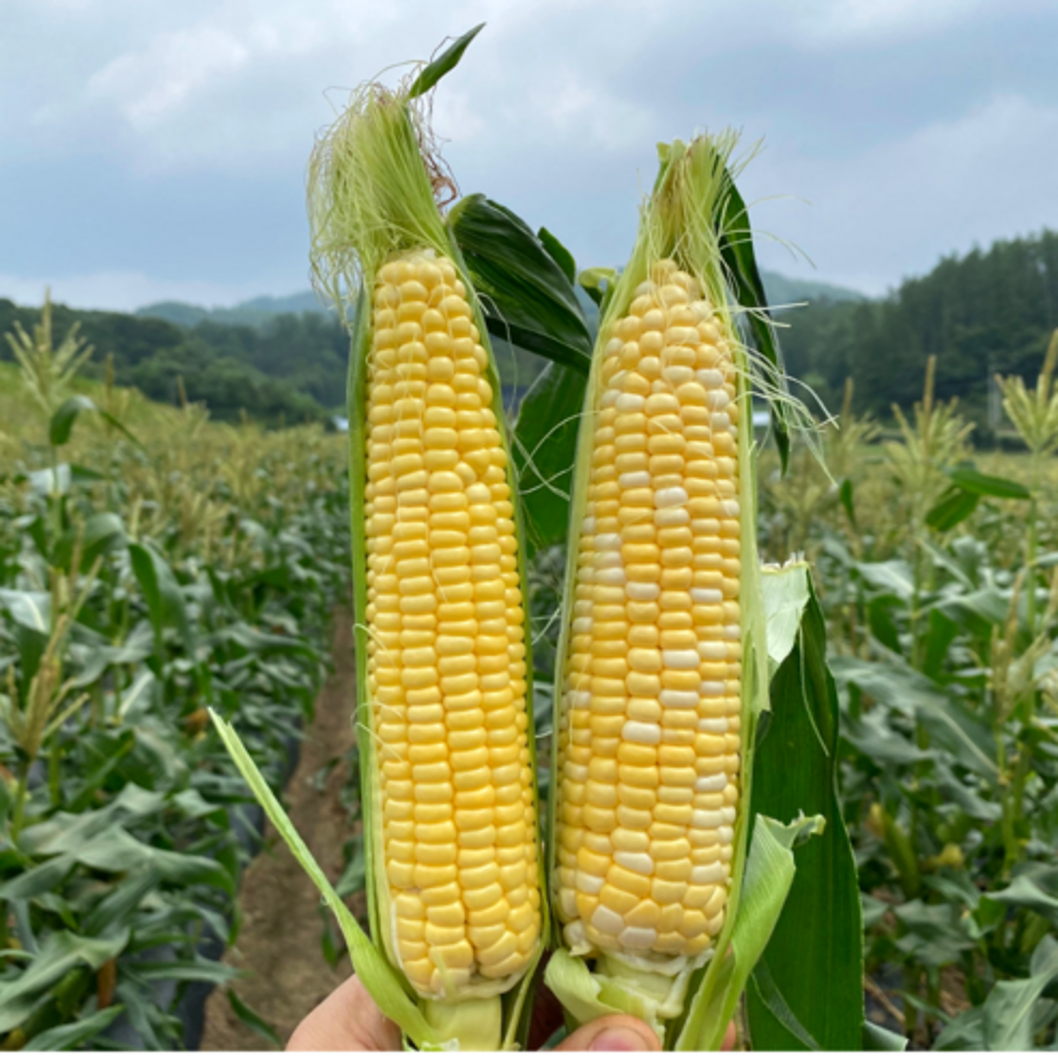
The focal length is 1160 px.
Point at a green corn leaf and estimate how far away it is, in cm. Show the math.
Position in the image: (820, 863)
Endpoints: (803, 566), (816, 1048)
Size in the image = sqrt((816 - 803)^2 + (1048 - 566)^2) = 482 px
Actual size ≈ 13.0 cm
Depth = focal length * actual size / size in the image = 1160 * 13.0 / 482 = 31.3 cm
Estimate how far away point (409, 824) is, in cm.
26.6
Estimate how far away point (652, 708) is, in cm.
26.5
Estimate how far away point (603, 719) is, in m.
0.269
